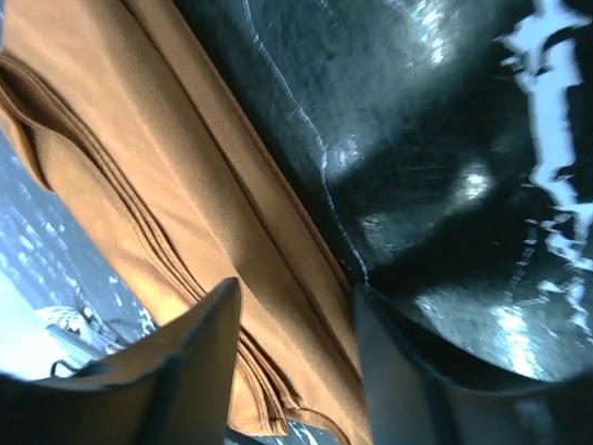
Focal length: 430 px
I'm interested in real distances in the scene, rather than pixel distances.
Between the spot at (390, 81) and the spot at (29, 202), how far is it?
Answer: 13.9 in
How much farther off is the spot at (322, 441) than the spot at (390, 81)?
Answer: 6.1 in
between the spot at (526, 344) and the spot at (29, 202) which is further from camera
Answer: the spot at (29, 202)
